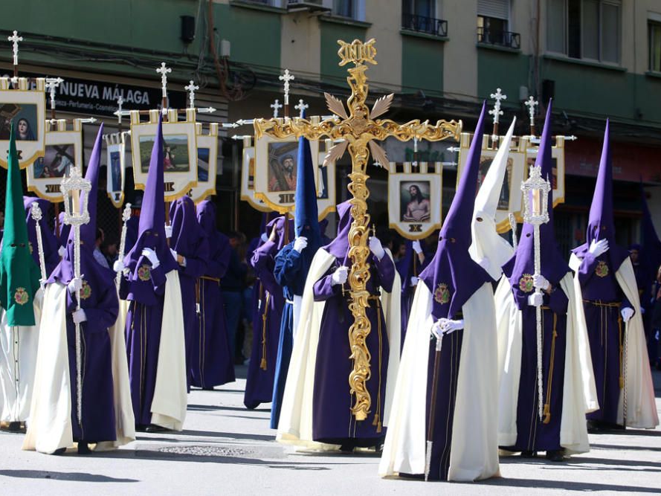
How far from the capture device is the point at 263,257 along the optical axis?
14074 millimetres

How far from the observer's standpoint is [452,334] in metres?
9.64

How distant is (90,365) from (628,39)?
21187 millimetres

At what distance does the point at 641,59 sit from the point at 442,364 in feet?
71.0

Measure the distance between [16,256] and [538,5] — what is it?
18.2 m

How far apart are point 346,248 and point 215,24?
39.9 feet

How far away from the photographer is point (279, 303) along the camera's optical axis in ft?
48.2

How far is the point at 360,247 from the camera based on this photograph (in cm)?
1097

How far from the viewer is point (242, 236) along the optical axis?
1996 centimetres

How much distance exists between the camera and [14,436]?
11.9 metres

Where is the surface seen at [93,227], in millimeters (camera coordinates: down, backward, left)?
(-161, -11105, 1903)

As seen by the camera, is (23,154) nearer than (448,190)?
Yes

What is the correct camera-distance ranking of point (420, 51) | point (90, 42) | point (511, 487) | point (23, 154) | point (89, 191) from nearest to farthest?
point (511, 487) < point (89, 191) < point (23, 154) < point (90, 42) < point (420, 51)

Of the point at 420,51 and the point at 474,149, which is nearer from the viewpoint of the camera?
the point at 474,149

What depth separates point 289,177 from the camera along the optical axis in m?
15.1

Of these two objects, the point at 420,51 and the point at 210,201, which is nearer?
the point at 210,201

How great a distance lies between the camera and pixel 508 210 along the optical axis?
49.1 feet

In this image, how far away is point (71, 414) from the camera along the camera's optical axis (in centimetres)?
1065

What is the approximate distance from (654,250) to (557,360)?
6385 millimetres

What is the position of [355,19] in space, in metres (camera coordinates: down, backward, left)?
(-4.07, -24.74, -0.45)

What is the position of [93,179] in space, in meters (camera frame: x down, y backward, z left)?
(-0.57, -11.46, 1.96)

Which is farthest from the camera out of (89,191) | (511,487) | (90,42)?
(90,42)

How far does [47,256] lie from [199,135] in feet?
10.3
